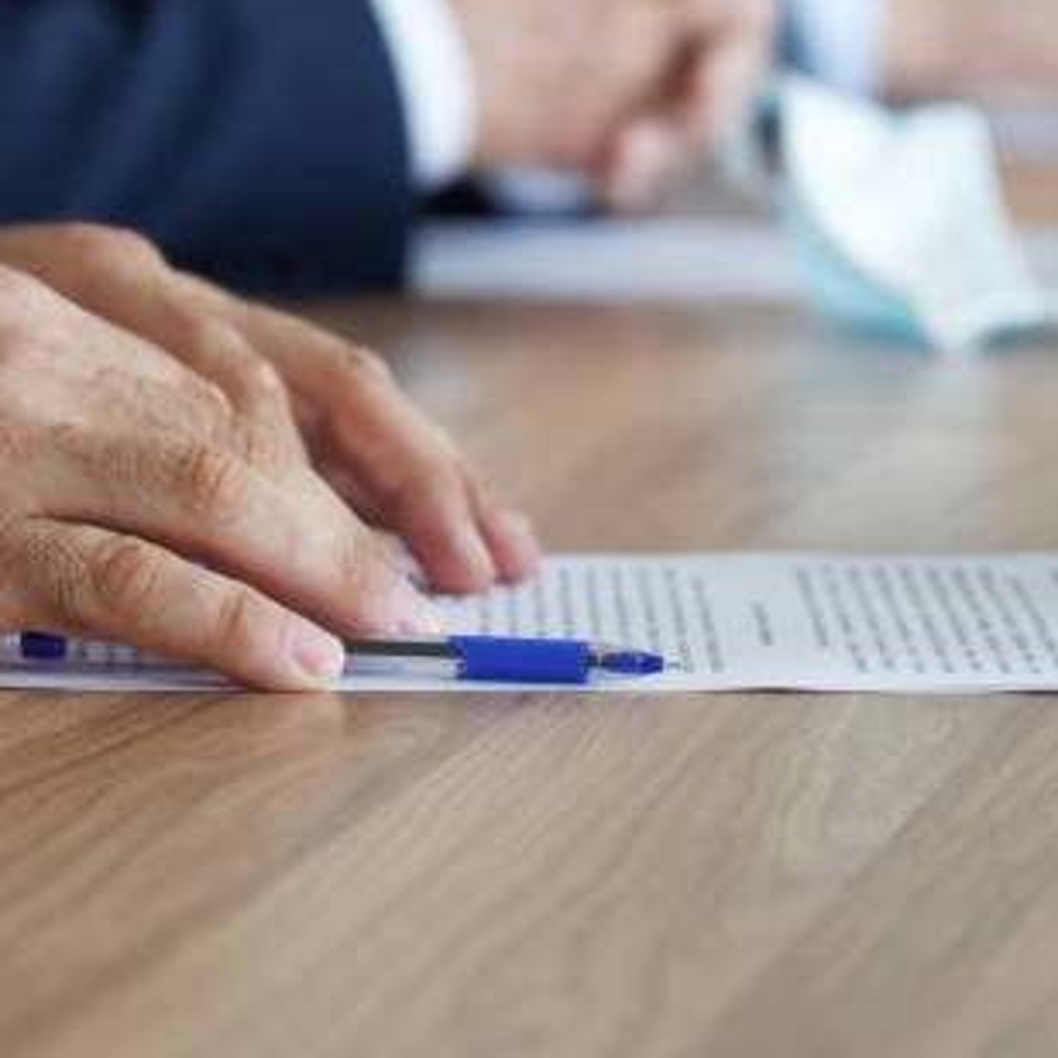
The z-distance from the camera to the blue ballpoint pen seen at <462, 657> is 35.4 in.
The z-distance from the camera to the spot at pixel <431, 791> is 32.4 in.
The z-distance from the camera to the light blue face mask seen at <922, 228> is 55.9 in.
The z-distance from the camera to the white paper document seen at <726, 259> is 60.6 in.
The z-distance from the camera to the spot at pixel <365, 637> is 36.1 in.
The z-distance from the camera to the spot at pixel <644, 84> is 62.5 in.
